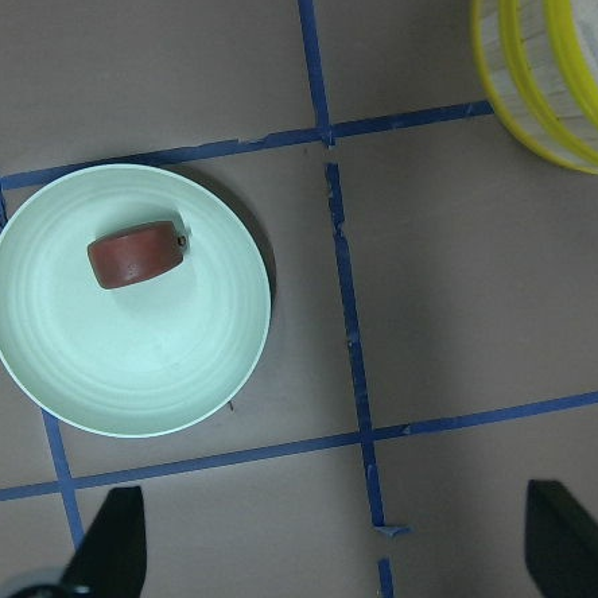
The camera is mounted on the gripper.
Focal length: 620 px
<question>how far forward must the claw go to be level with the pale green plate at (x=142, y=358)</question>
<answer>31.3 cm</answer>
<question>Gripper needs to go left or right to reach the pale green plate at (x=142, y=358)?</question>
<answer>Left</answer>
